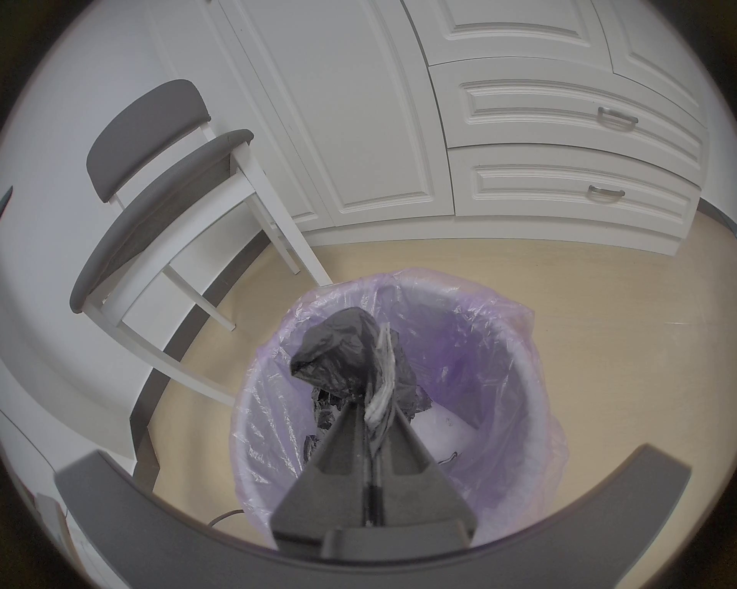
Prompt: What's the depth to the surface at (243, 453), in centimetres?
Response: Approximately 12.2 cm.

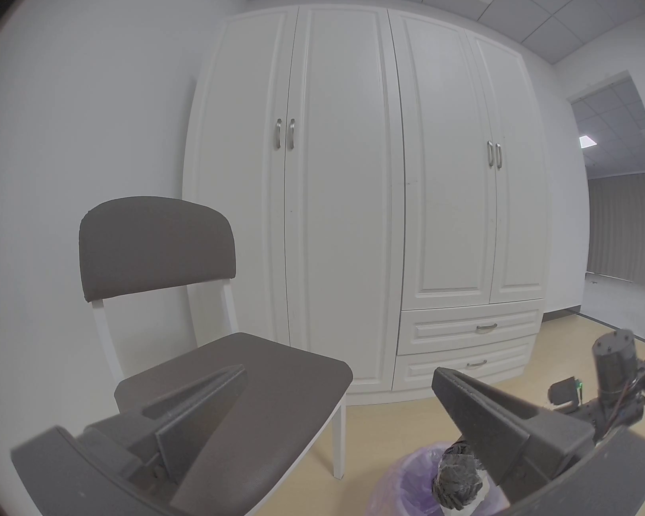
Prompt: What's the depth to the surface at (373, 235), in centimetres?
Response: Approximately 66.2 cm.

